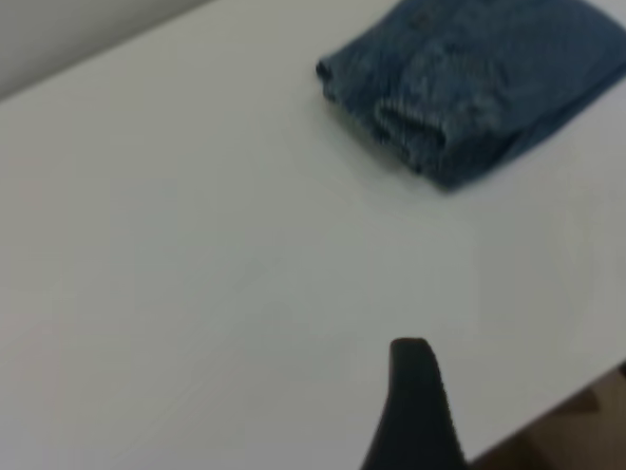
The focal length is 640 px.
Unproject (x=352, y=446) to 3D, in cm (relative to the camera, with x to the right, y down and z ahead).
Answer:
(2.7, 14.8, 45.5)

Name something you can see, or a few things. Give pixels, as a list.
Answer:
- pants (482, 70)

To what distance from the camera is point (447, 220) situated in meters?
0.551

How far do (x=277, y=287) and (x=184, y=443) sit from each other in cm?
13.8

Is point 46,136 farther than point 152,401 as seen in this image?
Yes

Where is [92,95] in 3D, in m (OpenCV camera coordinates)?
(-0.229, -0.145, 0.679)

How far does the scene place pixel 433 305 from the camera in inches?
20.05

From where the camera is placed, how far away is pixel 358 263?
536 mm

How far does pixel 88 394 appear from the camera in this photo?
496mm

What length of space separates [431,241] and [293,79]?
236 millimetres

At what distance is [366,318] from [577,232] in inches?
7.47

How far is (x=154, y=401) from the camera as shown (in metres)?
0.488

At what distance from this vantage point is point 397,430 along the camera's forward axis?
0.093m

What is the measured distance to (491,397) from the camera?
0.466 m

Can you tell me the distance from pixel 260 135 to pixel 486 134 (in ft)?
0.697

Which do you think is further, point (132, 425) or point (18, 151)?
point (18, 151)

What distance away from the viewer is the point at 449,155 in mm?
534

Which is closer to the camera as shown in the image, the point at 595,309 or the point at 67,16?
the point at 595,309
